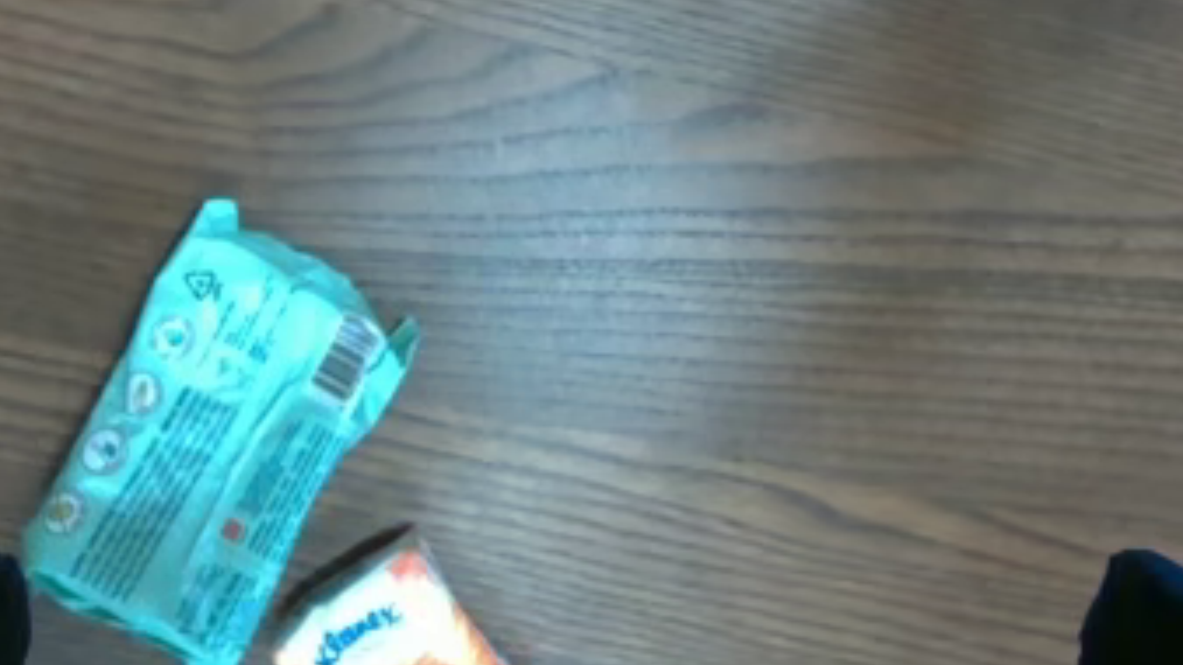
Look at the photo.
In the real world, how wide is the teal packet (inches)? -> ~2.7 inches
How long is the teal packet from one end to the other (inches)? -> ~4.5 inches
